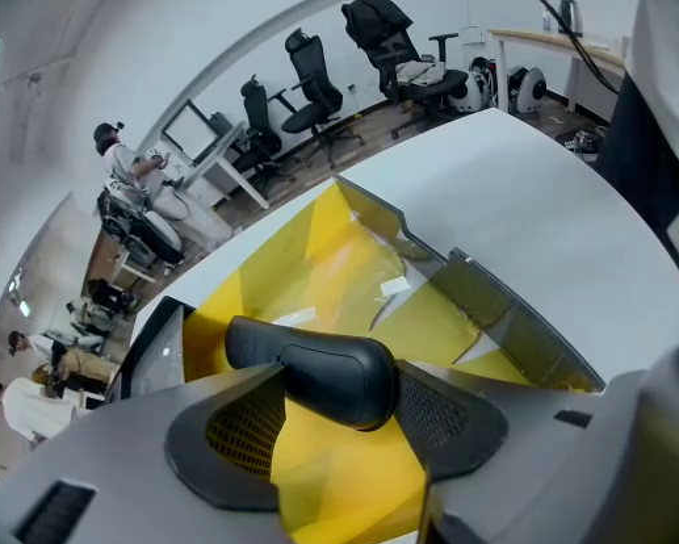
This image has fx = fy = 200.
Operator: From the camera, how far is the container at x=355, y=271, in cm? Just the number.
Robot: 16.7
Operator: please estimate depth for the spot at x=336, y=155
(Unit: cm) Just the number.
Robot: 184.6
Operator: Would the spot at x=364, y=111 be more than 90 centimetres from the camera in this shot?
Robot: yes
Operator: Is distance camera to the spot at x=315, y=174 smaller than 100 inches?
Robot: yes
